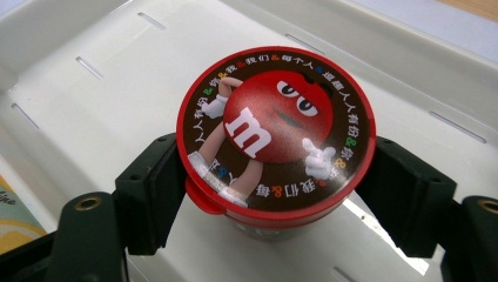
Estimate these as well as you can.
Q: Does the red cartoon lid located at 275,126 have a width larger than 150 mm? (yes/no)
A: no
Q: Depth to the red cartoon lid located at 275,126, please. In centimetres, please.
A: about 8.2 cm
